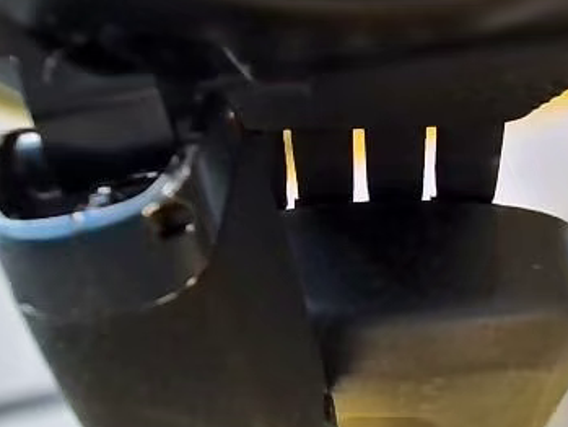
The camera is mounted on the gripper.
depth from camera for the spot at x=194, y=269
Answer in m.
0.066 m.
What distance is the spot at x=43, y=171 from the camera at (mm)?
67 mm.
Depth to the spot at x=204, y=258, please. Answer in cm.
6.6 cm.
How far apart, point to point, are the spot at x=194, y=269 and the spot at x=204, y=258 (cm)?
0.2 cm.
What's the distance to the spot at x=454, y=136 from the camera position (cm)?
9.9 cm.
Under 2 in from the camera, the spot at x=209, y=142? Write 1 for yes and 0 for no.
0
